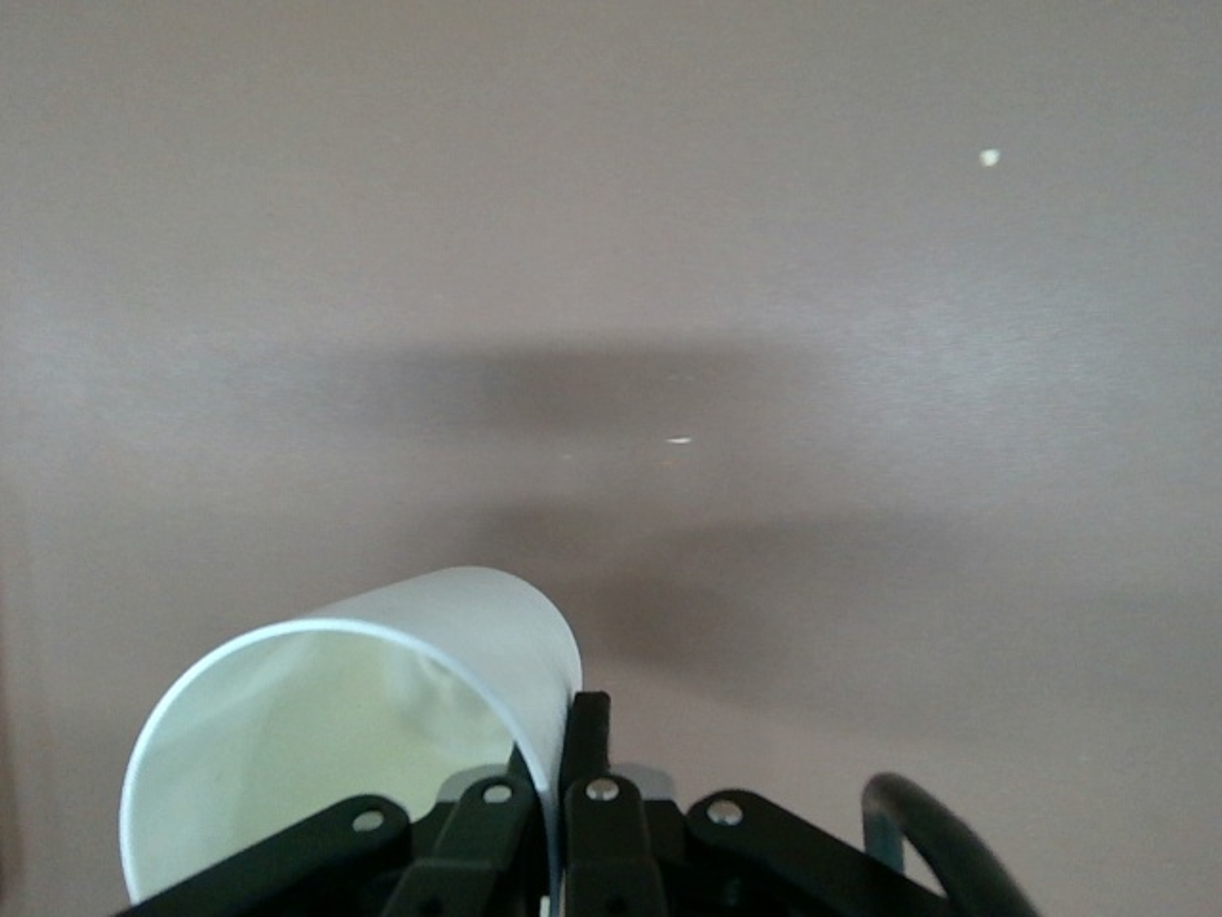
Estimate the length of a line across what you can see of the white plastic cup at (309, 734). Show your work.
Real span ≈ 7.0 cm
Endpoints: (140, 734), (562, 734)
Span in pixels = 562 − 140 = 422 px
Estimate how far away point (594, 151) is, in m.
0.24
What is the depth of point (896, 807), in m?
0.11
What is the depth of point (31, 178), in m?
0.28
